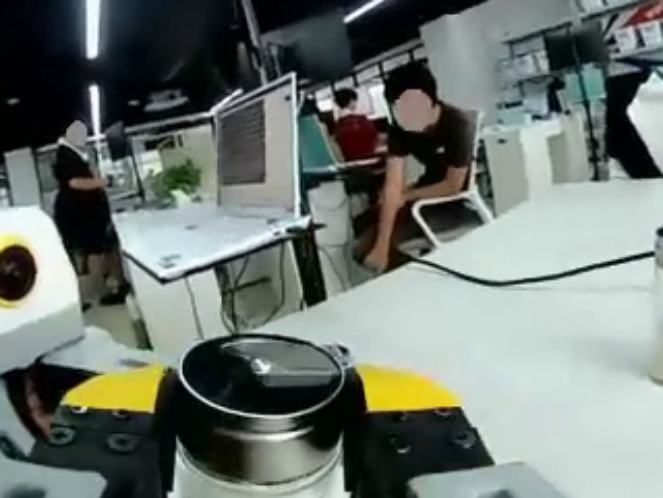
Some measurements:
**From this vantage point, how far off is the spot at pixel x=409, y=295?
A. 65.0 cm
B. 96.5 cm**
A

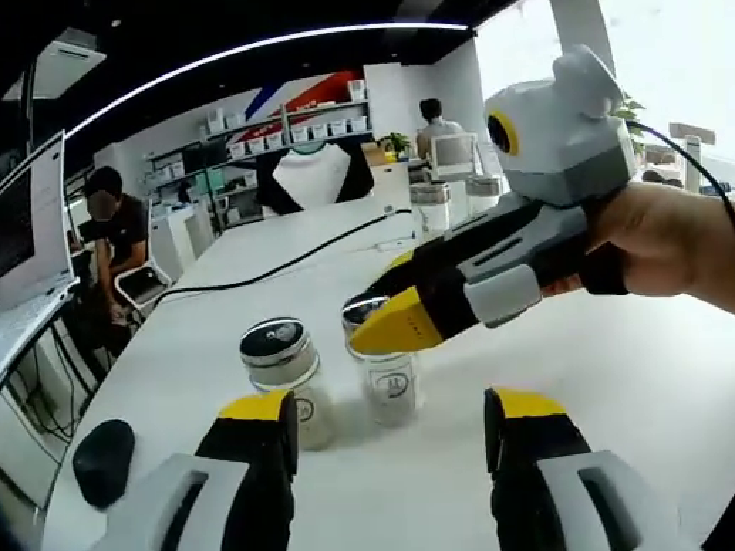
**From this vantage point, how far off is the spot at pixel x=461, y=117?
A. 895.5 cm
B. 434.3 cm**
B

